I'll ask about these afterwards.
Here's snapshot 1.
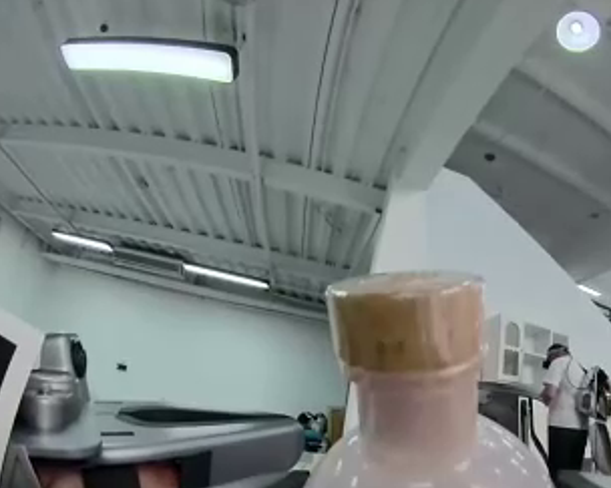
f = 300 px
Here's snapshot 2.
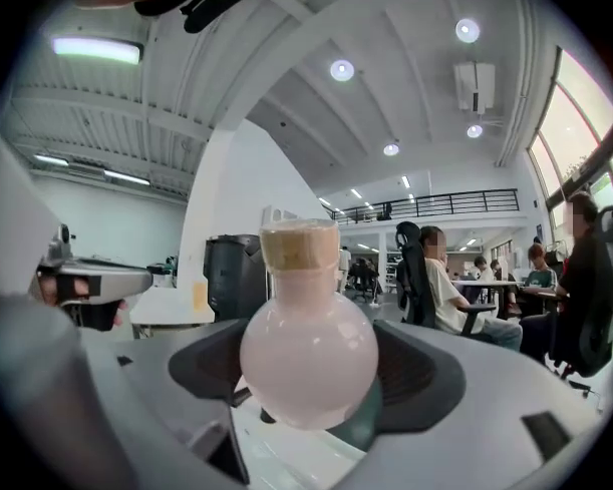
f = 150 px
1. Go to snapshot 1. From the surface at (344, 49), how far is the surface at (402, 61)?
Estimated: 0.3 m.
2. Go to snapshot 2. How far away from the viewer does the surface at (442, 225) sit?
About 4.0 m from the camera.
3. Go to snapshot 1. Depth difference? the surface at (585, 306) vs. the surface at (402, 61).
The surface at (585, 306) is 1.1 m farther back.
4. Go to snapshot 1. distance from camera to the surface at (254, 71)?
It's roughly 1.7 m from the lens.
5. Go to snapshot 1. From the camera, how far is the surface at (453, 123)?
The surface at (453, 123) sits about 1.5 m away.
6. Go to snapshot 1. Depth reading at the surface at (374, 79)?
Around 1.7 m.
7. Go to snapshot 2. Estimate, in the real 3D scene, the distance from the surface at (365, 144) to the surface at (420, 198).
It comes to 3.2 m.
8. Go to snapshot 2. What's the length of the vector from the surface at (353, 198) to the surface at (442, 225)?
About 4.7 m apart.
